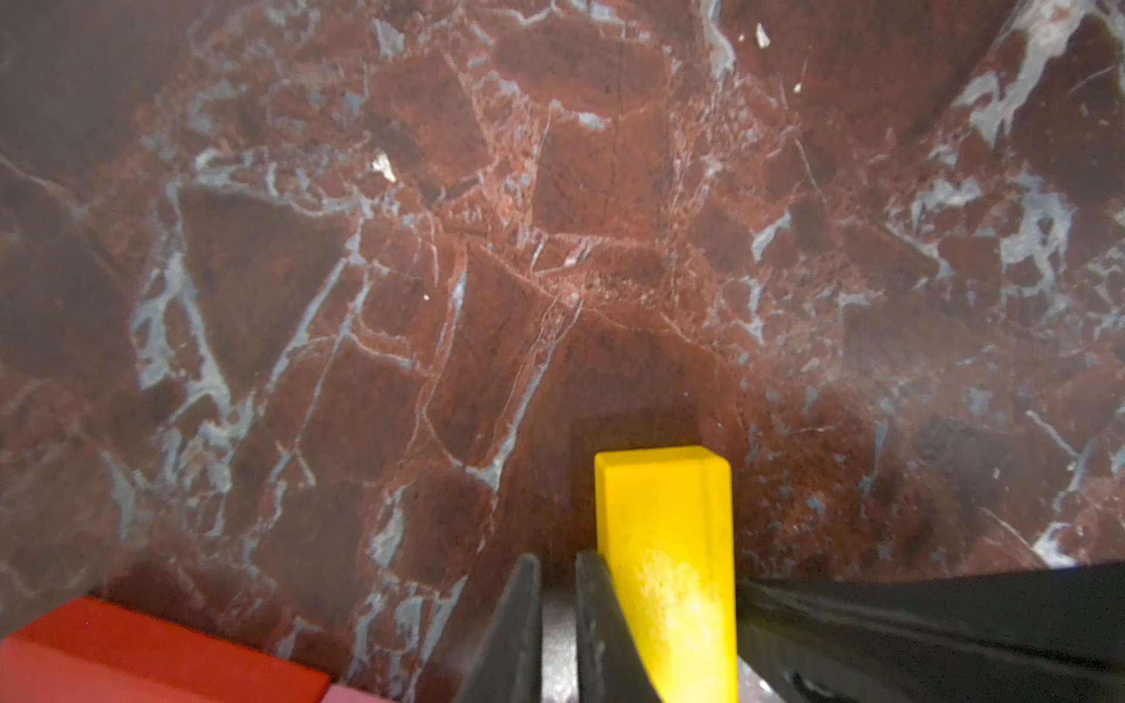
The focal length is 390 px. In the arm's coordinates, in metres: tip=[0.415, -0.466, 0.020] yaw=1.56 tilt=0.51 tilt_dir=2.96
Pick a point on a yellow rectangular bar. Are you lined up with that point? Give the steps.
Yellow rectangular bar: pixel (665, 523)
Going straight down, the gripper lands at: (558, 564)
Error right in the image ≈ 0.023 m
Error up in the image ≈ 0.014 m
Image right, in the arm's axes = (cos(yaw), sin(yaw)) = (cos(1.56), sin(1.56)) = (0.011, 1.000)
Image up, in the arm's axes = (-sin(yaw), cos(yaw)) = (-1.000, 0.011)
Move = error right * image right + error up * image up = 0.023 * (0.011, 1.000) + 0.014 * (-1.000, 0.011) = (-0.014, 0.023) m
Goal = tip + move = (0.415, -0.466) + (-0.014, 0.023) = (0.401, -0.443) m
Distance to move = sqrt((-0.014)^2 + 0.023^2) = 0.027 m
Lined up (within 0.02 m)? 0.027 >= 0.02, so no
